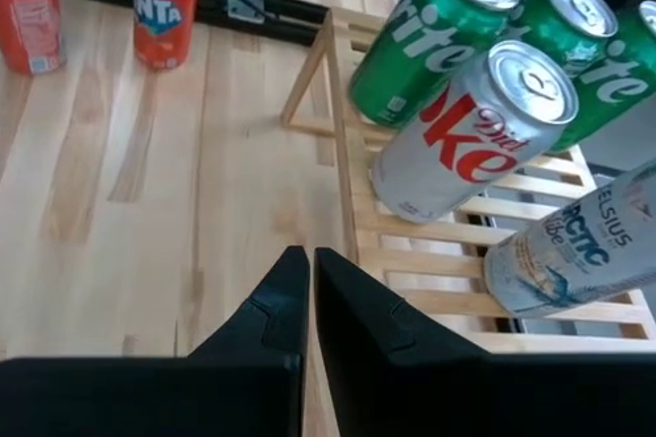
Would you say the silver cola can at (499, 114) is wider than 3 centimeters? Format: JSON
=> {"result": true}
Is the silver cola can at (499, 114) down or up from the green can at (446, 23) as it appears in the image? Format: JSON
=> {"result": "down"}
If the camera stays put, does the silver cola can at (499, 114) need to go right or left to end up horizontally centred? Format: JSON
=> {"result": "left"}
